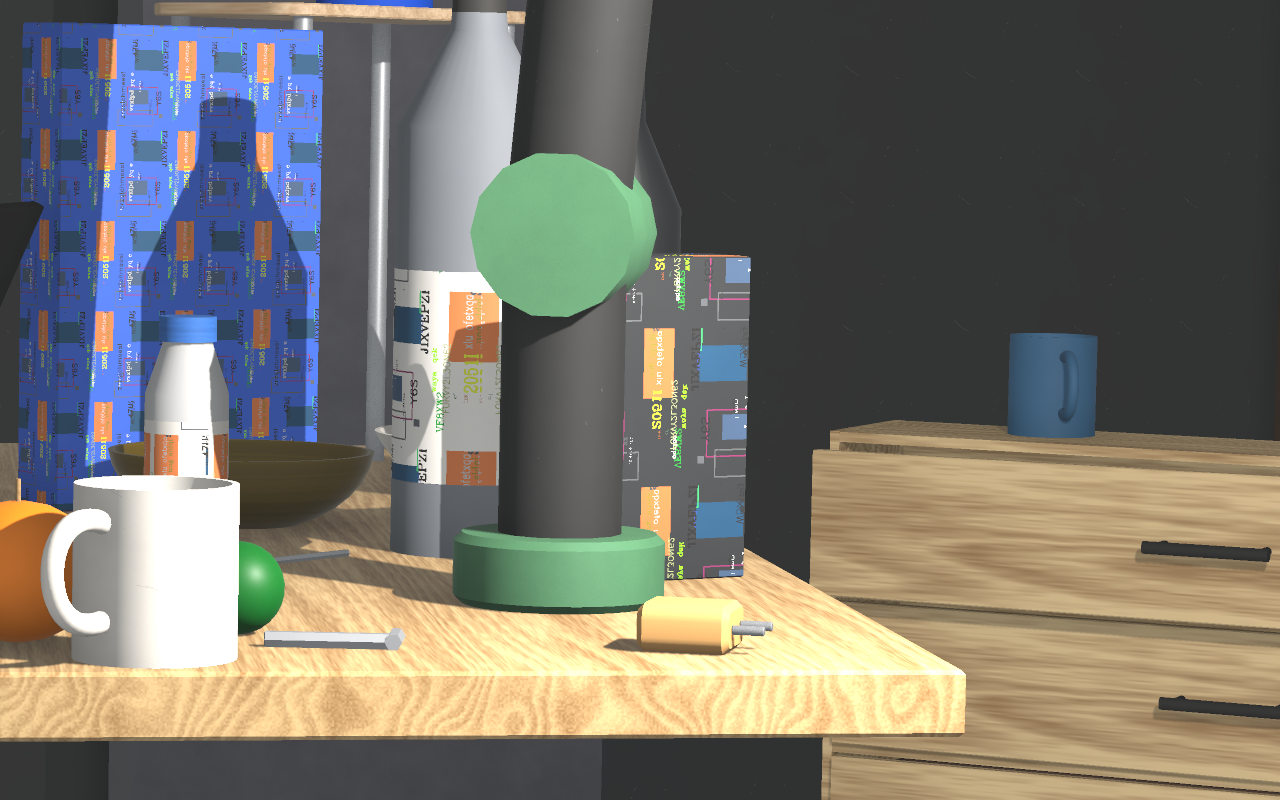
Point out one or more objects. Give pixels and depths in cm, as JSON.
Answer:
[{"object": "hex key", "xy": [335, 639], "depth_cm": 187.4}]

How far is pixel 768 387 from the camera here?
18.964ft

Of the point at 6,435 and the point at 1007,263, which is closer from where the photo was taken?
the point at 6,435

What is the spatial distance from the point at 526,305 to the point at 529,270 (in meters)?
0.017

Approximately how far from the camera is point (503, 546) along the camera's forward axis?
202.1 cm

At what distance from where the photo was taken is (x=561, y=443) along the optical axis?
2.031m

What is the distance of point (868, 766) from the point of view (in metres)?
3.763

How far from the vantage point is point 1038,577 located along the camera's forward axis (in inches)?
142.48

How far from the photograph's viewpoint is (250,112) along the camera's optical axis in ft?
8.247

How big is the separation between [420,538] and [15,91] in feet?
10.618

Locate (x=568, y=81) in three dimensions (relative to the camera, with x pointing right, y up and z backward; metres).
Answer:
(-0.035, 0.154, -2.018)

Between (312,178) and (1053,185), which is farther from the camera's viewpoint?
(1053,185)

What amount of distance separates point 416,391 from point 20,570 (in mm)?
449

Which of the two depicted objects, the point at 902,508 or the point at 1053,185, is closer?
the point at 902,508

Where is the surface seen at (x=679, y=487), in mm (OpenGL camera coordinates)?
(21, -46, -2170)

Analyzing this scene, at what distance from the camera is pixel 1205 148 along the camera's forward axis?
5987mm

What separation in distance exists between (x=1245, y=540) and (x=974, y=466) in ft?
0.823

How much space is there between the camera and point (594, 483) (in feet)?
6.684
